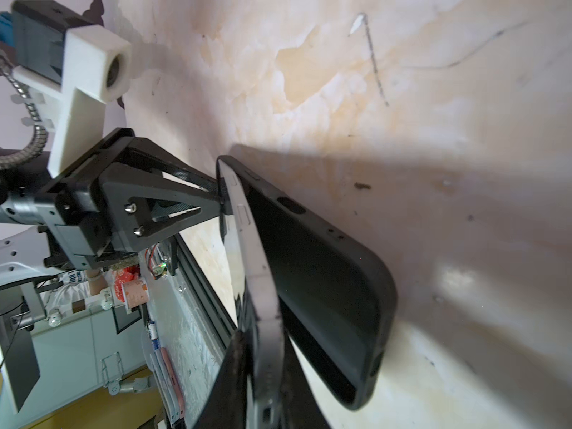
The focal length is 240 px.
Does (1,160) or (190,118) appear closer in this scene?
(1,160)

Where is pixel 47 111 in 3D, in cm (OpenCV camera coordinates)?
(-15.0, -6.1, 13.2)

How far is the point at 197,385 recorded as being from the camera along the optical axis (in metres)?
0.399

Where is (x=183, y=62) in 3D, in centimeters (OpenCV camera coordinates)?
(-10.1, -13.9, 21.9)

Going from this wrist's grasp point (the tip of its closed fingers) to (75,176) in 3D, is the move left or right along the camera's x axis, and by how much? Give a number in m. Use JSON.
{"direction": "left", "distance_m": 0.124}

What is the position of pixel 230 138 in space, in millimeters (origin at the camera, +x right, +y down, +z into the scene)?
(-44, -56, 182)

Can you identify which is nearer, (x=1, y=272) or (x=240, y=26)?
(x=240, y=26)

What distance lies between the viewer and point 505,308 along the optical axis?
8.1 cm

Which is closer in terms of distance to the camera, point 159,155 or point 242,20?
point 242,20

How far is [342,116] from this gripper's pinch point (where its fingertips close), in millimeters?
95

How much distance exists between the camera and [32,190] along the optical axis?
0.152 meters

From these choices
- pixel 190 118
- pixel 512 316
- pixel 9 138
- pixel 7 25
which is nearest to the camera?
pixel 512 316

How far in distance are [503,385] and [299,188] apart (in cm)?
10.1

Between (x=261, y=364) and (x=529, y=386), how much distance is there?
8.0cm

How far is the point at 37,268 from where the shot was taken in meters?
0.290

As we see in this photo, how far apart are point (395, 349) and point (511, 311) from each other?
4.7 cm

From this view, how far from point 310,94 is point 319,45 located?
0.064 feet

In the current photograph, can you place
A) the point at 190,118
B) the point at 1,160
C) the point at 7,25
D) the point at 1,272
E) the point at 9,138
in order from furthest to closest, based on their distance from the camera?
1. the point at 9,138
2. the point at 1,272
3. the point at 190,118
4. the point at 1,160
5. the point at 7,25

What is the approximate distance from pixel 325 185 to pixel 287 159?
3.0cm

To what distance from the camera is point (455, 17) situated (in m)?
0.074

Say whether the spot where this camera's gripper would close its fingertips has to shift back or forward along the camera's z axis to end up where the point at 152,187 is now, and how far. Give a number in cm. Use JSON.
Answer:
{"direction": "forward", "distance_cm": 6.0}

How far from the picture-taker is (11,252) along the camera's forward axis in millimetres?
280

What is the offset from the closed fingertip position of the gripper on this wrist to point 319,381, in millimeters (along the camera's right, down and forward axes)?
(32, 50, 61)

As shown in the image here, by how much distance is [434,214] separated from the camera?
8.9 cm

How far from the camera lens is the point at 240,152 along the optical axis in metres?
0.174

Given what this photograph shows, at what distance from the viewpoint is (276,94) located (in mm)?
135

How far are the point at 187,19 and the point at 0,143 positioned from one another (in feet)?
1.858
